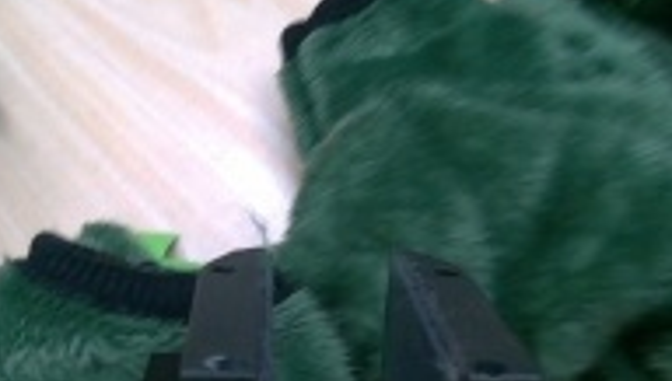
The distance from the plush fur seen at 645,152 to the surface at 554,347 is 39 millimeters.
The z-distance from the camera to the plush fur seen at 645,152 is 144 millimeters.
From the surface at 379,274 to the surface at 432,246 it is 11 millimeters.
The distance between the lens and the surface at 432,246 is 145 millimeters.
